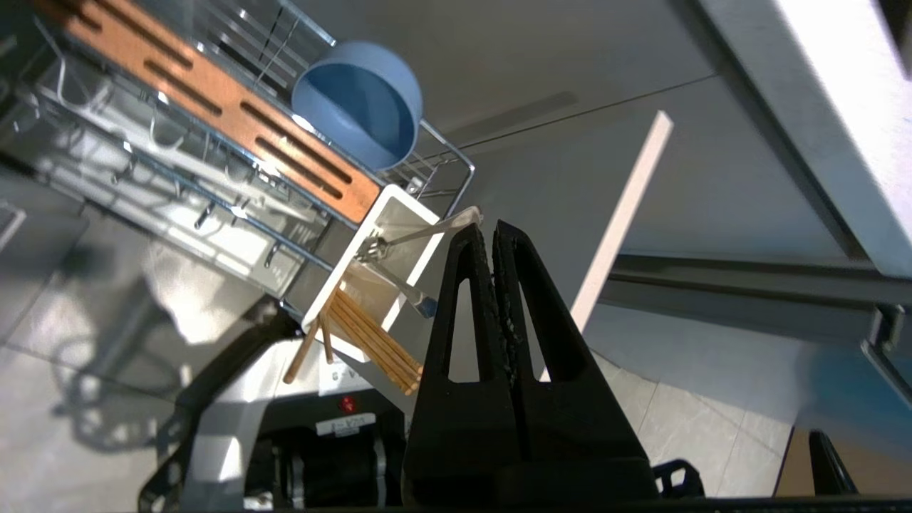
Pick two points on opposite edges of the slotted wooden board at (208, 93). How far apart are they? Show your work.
Physical span ≈ 4.2 cm
Endpoints: (194, 114), (224, 71)
Span in the image = √((224 − 194)² + (114 − 71)²) = 52 px
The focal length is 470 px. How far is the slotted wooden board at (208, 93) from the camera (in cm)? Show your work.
Distance from the camera = focal length × physical span ÷ span in the image = 470 × 4.2 ÷ 52 = 38.0 cm
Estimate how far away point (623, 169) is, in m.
0.34
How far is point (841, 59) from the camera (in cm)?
31.5
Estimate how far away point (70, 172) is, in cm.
63.8
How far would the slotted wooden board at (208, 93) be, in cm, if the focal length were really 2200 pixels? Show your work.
Distance from the camera = focal length × physical span ÷ span in the image = 2200 × 4.2 ÷ 52 = 177.7 cm
